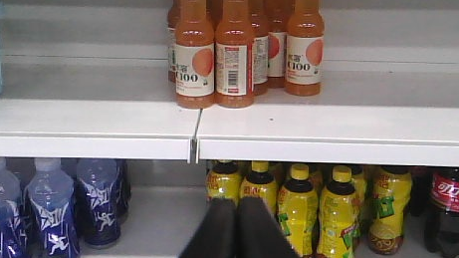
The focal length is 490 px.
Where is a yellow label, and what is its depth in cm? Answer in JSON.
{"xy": [297, 206], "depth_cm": 80.8}
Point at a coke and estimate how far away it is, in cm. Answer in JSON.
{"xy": [453, 198], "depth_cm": 86.9}
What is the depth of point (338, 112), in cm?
79.3
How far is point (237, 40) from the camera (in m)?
0.766
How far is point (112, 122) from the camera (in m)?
0.745
